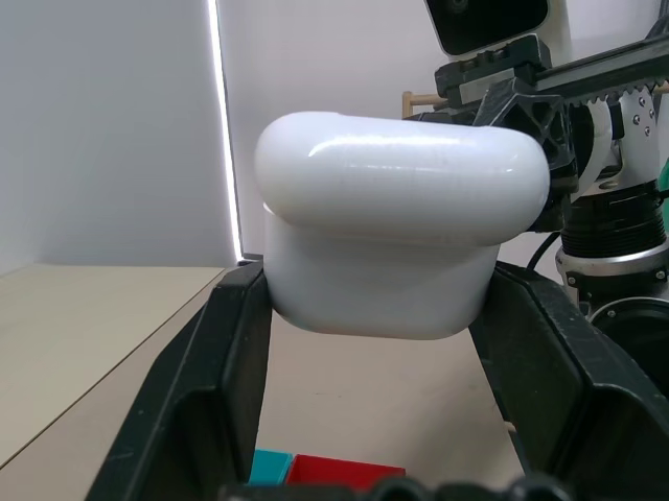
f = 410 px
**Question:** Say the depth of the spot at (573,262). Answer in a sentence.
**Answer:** The spot at (573,262) sits about 24.9 centimeters away.

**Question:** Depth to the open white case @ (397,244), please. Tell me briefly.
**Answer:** Roughly 7.8 centimeters.

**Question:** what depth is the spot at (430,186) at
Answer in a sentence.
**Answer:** That's 6.8 centimeters.

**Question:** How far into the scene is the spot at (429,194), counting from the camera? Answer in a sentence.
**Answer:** I'd say 6.8 centimeters.

